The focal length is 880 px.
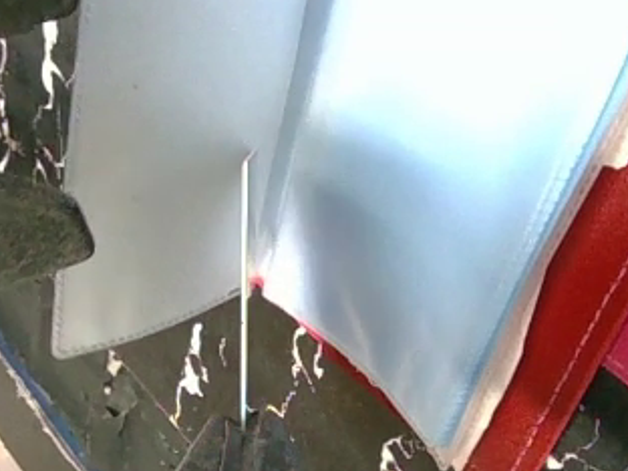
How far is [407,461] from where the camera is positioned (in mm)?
201

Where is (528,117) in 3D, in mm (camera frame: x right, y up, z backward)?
(35, 19, -146)

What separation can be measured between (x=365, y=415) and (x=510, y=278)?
0.068 m

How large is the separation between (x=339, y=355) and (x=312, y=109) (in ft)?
0.202

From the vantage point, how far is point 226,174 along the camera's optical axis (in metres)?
0.178

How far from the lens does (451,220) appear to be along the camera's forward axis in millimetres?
162

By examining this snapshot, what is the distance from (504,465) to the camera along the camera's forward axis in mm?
171

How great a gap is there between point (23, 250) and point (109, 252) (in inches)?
1.66

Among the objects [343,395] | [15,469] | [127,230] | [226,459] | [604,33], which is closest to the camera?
[226,459]

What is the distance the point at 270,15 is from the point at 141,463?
0.629 feet

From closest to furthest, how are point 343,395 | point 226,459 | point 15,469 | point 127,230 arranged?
1. point 226,459
2. point 127,230
3. point 343,395
4. point 15,469

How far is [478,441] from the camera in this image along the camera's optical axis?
173mm

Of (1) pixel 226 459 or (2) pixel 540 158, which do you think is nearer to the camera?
(1) pixel 226 459

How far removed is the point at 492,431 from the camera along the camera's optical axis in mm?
171

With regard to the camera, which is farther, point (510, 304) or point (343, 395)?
point (343, 395)

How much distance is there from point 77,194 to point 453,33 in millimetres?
71

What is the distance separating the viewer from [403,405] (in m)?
0.181

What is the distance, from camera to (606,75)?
0.446 ft

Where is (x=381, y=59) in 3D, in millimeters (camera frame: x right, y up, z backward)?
(12, 32, -166)

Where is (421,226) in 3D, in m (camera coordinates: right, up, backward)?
(0.020, 0.001, -0.167)

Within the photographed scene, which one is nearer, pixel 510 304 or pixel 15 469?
pixel 510 304

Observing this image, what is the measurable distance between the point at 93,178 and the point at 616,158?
89 mm

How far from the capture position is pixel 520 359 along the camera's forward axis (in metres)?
0.161
